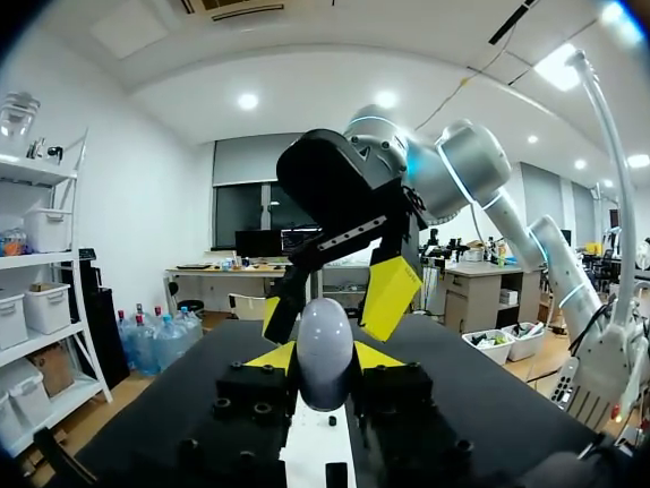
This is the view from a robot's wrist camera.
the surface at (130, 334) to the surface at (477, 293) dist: 2.7 meters
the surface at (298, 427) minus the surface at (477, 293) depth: -1.3 meters
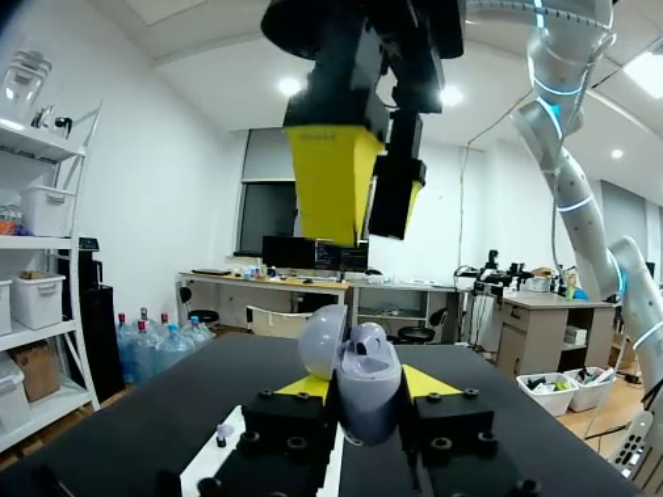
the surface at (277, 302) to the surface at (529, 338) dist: 2.4 meters
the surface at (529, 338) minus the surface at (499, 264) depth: -1.3 meters
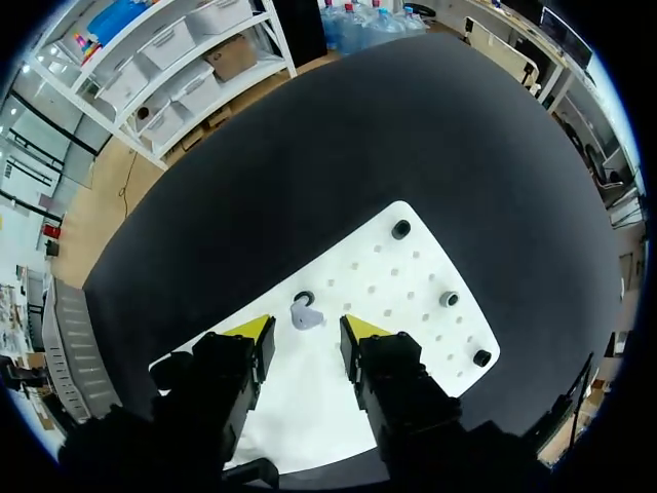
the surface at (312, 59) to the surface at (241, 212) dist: 1.7 meters
